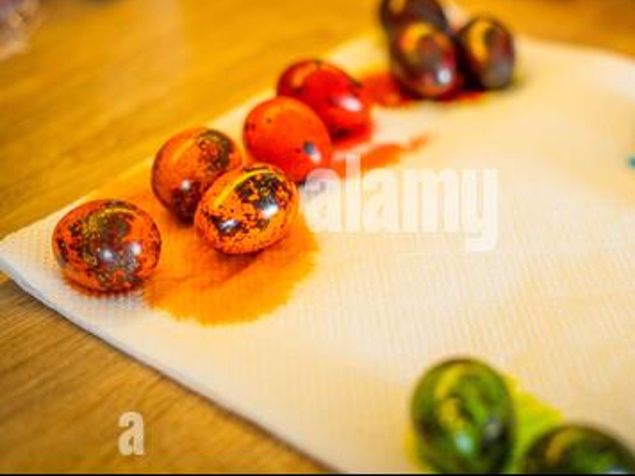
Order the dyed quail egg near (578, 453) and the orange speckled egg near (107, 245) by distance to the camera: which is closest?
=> The dyed quail egg
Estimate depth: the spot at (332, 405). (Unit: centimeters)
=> Around 39.4 cm
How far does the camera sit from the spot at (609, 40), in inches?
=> Around 23.1 in
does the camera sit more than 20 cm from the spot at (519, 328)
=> Yep
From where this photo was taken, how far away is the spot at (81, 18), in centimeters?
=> Around 59.5 cm
